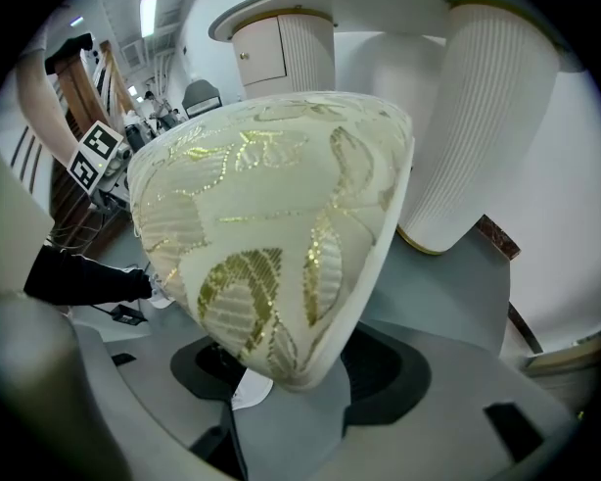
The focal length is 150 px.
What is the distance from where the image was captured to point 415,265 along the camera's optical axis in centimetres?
43.6

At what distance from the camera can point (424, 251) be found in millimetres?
446

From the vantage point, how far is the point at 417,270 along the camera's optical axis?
42.5 cm

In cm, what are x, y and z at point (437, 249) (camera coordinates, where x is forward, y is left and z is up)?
(43.0, -49.7, -3.1)

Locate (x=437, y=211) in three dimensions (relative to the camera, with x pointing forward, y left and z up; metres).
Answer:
(0.352, -0.412, 0.089)

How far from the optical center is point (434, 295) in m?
0.369

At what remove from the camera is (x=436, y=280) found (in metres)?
0.396

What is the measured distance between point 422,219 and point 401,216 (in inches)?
3.33

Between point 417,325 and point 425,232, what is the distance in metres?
0.301

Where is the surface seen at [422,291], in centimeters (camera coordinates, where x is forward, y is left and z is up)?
(38.3, -38.9, -16.2)

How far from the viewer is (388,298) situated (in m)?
0.390

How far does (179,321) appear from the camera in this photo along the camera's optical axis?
0.389 meters

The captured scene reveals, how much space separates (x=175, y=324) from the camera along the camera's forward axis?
38.2cm

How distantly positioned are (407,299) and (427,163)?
0.406 metres

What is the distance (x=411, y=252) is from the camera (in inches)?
18.46
